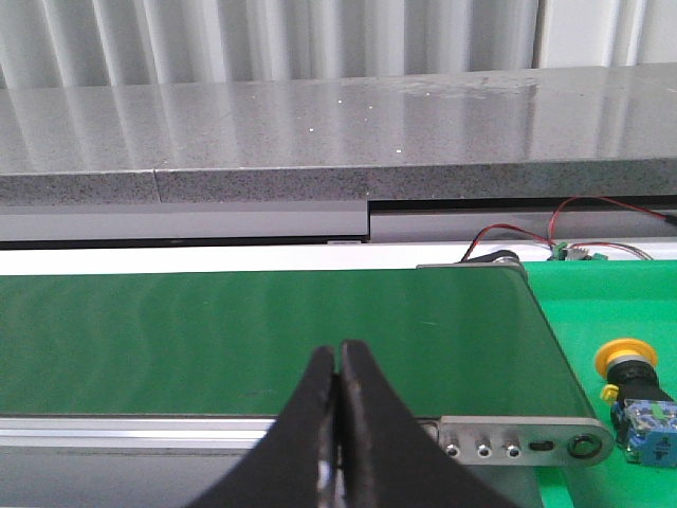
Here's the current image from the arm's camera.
**To close up the packing gap between the gripper and the button @ [632, 397], which direction should the button @ [632, 397] be pushed, as seen from the camera, right or left?**
Left.

**To move the button @ [632, 397] closer to the middle of the picture, which way would it have to go, left or right?**
Left.

**Is the metal end block @ [514, 448] neither right of the centre nor in the exact middle of the photo?**
No.

